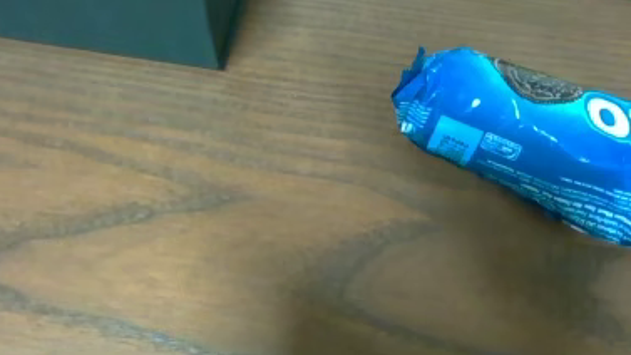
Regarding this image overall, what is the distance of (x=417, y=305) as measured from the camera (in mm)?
204

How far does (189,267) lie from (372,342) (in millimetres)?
75

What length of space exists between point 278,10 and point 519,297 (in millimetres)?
169

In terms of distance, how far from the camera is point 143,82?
0.808ft

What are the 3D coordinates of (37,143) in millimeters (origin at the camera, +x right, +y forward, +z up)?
(-116, 232, 14)

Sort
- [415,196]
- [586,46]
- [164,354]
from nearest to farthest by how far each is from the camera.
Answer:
[164,354] < [415,196] < [586,46]

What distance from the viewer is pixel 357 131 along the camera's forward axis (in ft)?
0.779

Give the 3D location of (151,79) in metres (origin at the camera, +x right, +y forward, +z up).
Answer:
(-0.073, 0.247, 0.043)

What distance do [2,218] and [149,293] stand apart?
0.068m

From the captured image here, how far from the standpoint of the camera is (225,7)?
243 millimetres

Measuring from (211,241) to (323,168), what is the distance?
5.5cm

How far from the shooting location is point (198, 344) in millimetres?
197

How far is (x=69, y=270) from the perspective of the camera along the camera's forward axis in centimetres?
20.8

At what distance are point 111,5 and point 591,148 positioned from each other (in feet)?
0.623

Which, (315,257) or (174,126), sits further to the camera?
(174,126)

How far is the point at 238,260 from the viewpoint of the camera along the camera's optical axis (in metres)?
0.211

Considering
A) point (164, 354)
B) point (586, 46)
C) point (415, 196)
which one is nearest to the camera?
point (164, 354)

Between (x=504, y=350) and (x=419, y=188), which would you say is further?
(x=419, y=188)

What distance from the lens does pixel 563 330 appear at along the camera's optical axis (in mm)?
200

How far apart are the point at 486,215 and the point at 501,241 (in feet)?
0.041

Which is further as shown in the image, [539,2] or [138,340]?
[539,2]

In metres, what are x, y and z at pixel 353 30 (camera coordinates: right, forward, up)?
(0.018, 0.262, 0.068)

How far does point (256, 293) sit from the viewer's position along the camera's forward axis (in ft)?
0.674
